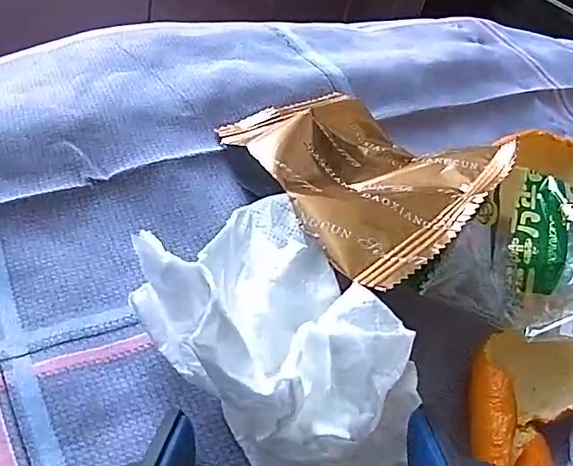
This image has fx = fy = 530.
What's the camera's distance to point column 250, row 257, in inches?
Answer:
It's about 5.3 in away.
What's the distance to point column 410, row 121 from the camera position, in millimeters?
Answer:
244 mm from the camera.
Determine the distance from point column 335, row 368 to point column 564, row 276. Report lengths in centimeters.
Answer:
Straight line: 7.6 cm.
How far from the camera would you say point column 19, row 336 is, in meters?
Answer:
Estimated at 0.135 m.
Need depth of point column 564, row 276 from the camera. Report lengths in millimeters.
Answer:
Roughly 137 mm.
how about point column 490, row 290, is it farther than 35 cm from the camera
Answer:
no
